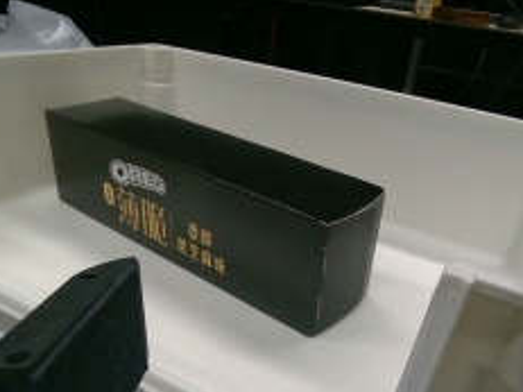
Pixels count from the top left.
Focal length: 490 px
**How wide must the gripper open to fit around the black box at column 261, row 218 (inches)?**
Approximately 2.7 inches.

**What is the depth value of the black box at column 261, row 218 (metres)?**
The black box at column 261, row 218 sits about 0.198 metres away.

